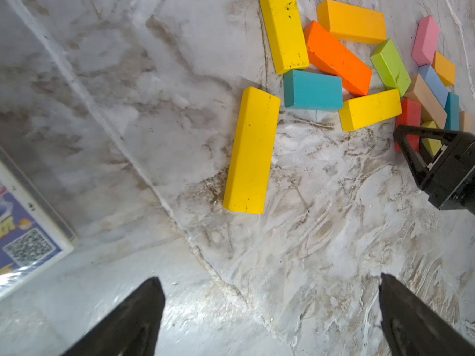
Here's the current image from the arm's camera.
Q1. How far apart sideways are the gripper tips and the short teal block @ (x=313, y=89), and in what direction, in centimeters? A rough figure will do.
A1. Right: 4cm.

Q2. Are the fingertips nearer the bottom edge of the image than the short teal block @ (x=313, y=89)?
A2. Yes.

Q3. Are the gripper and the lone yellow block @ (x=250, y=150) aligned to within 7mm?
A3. No.

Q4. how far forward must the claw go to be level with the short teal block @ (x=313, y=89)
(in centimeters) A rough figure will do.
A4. Approx. 16cm.

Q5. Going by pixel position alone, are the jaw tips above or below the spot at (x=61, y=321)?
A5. Above.

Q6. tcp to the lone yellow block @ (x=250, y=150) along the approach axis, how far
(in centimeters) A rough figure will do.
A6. Approx. 10cm.

